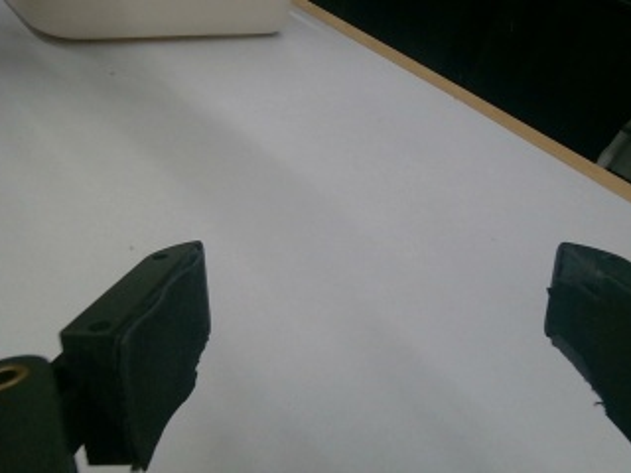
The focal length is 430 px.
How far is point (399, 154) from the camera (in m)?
0.329
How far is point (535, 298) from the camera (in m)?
0.243
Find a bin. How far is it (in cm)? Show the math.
Location: (150, 18)
Edges: (22, 20), (286, 20)
Span in pixels = 286 - 22 = 264 px
Real span ~ 22.9 cm
Depth = focal length * real span / span in pixels = 430 * 22.9 / 264 = 37.3 cm
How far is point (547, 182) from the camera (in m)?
0.355
